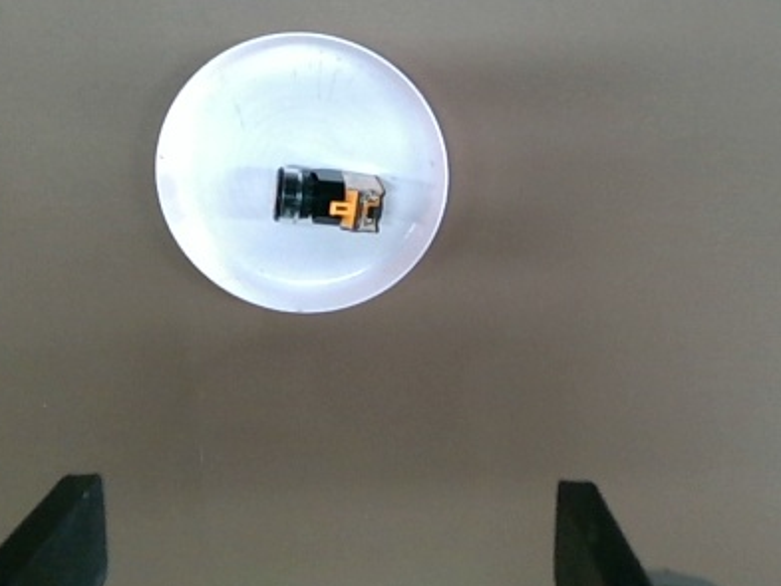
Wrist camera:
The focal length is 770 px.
To line the gripper up with the pale pink plate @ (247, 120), it needs to move 7.5 centimeters left.
The TCP reaches the orange switch after a tool-frame translation of 2.1 centimeters left, 3.6 centimeters up and 31.5 centimeters forward.
The gripper's remaining advance to be level with the pale pink plate is 33.8 centimeters.
On the wrist cam picture, the pale pink plate is away from where the fingers aim, vertically, by 8.5 centimeters up.
